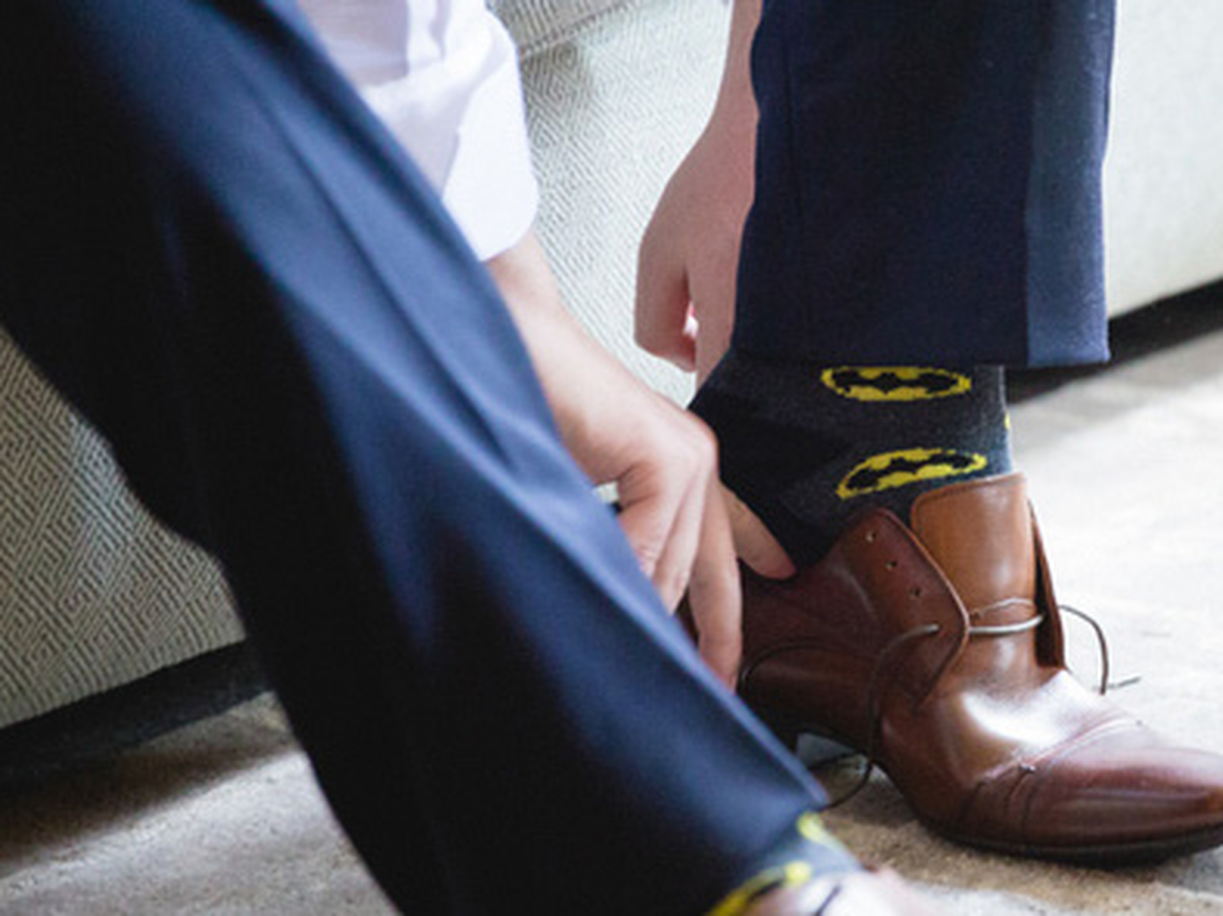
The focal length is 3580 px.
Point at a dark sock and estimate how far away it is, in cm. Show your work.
Location: (848, 439)
Edge pixels: (718, 448), (1010, 430)
Apparent size = √((1010 − 718)² + (448 − 430)²) = 293 px
Physical size ≈ 10.9 cm
Depth = focal length × physical size / apparent size = 3580 × 10.9 / 293 = 133.2 cm
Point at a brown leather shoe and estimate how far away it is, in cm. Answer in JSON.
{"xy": [982, 693], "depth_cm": 129.4}
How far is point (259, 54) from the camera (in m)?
1.025
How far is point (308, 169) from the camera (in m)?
1.020
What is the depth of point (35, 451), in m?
1.329
